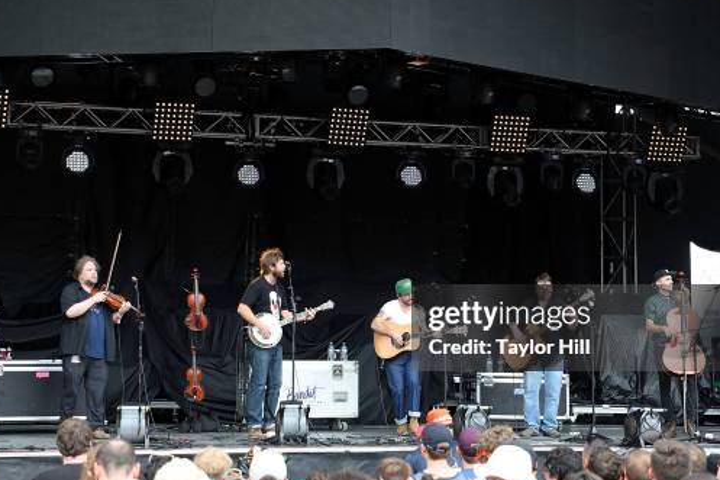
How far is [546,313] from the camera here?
49.5ft

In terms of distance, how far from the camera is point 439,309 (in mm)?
16034

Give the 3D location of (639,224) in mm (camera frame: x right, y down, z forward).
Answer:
(3962, -226, 18107)

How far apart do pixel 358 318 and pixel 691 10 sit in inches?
226

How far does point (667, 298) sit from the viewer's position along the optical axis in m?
14.2

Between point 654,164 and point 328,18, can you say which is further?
point 654,164

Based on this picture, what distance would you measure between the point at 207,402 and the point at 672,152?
675cm

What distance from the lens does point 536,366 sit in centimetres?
1473

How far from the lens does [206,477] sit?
19.2 ft

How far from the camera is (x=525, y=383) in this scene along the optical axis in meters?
14.8

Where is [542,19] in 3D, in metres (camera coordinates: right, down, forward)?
(2.08, -2.50, 14.48)

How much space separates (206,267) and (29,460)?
5.48 metres

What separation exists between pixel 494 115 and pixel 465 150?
0.59 meters

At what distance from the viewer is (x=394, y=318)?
14.5 m

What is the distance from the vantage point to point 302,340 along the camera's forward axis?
16640mm

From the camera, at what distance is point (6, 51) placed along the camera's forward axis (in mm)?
12984

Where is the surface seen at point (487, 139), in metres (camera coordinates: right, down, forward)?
(1.63, -1.28, 16.33)

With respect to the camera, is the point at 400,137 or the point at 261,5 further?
the point at 400,137

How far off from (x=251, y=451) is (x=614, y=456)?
4.59 metres

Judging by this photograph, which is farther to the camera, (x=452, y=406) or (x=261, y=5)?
(x=452, y=406)

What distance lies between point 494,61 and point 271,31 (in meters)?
2.55
